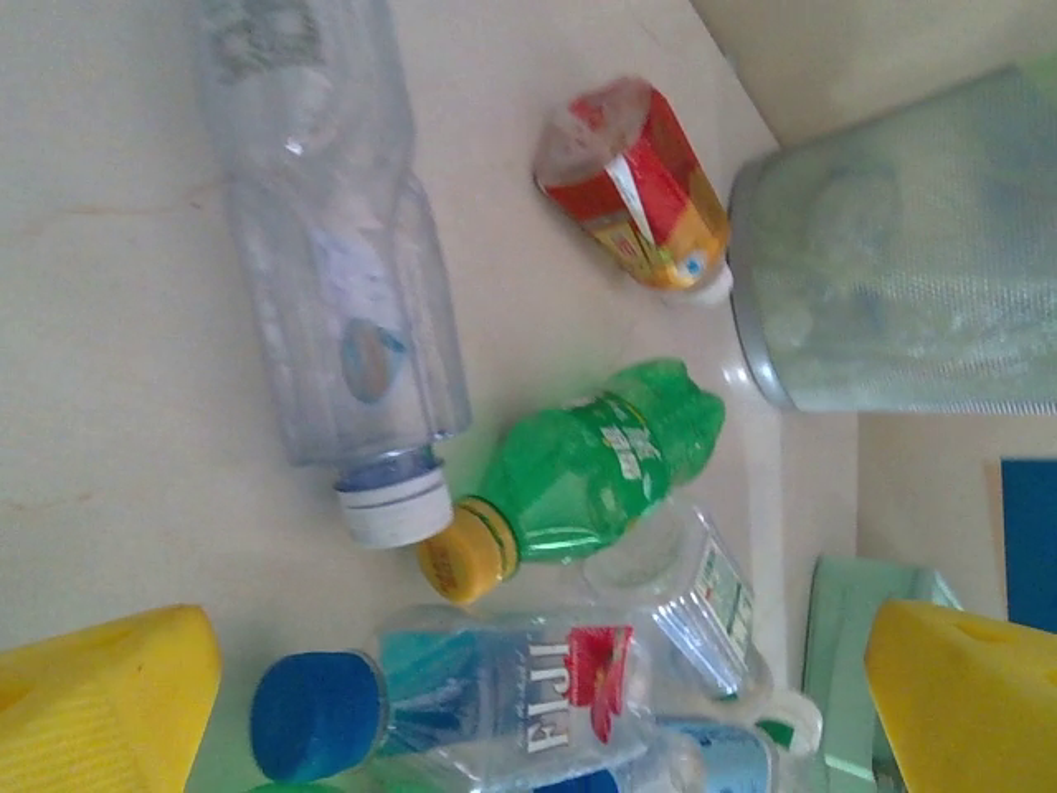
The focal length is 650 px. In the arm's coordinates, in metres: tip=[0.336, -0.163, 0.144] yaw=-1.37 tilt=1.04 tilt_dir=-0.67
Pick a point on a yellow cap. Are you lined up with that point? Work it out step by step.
Yellow cap: at (471, 554)
Where the gripper would land if lowered vertically: (164, 572)
Error right in the image ≈ 0.075 m
Error up in the image ≈ 0.001 m
Image right, in the arm's axes = (cos(yaw), sin(yaw)) = (cos(-1.37), sin(-1.37)) = (0.199, -0.980)
Image up, in the arm's axes = (-sin(yaw), cos(yaw)) = (0.980, 0.199)
Move = error right × image right + error up × image up = 0.075 × (0.199, -0.980) + 0.001 × (0.980, 0.199) = (0.016, -0.073) m
Goal = tip + move = (0.336, -0.163) + (0.016, -0.073) = (0.352, -0.236) m
Distance to move = √(0.016² + (-0.073)²) = 0.075 m
Lined up (within 0.02 m)? 0.075 ≥ 0.02, so no
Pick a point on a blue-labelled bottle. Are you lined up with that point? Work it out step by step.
Blue-labelled bottle: at (507, 701)
Where the gripper would land if lowered vertically: (164, 572)
Error right in the image ≈ 0.076 m
Error up in the image ≈ -0.041 m
Image right, in the arm's axes = (cos(yaw), sin(yaw)) = (cos(-1.37), sin(-1.37)) = (0.199, -0.980)
Image up, in the arm's axes = (-sin(yaw), cos(yaw)) = (0.980, 0.199)
Move = error right × image right + error up × image up = 0.076 × (0.199, -0.980) + (-0.041) × (0.980, 0.199) = (-0.025, -0.083) m
Goal = tip + move = (0.336, -0.163) + (-0.025, -0.083) = (0.311, -0.246) m
Distance to move = √((-0.025)² + (-0.083)²) = 0.087 m
Lined up (within 0.02 m)? 0.087 ≥ 0.02, so no
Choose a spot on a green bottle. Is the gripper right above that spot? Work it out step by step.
Green bottle: at (582, 470)
Where the gripper would land if lowered vertically: (164, 572)
Error right in the image ≈ 0.118 m
Error up in the image ≈ 0.028 m
Image right, in the arm's axes = (cos(yaw), sin(yaw)) = (cos(-1.37), sin(-1.37)) = (0.199, -0.980)
Image up, in the arm's axes = (-sin(yaw), cos(yaw)) = (0.980, 0.199)
Move = error right × image right + error up × image up = 0.118 × (0.199, -0.980) + 0.028 × (0.980, 0.199) = (0.051, -0.110) m
Goal = tip + move = (0.336, -0.163) + (0.051, -0.110) = (0.387, -0.273) m
Distance to move = √(0.051² + (-0.110)²) = 0.121 m
Lined up (within 0.02 m)? 0.121 ≥ 0.02, so no
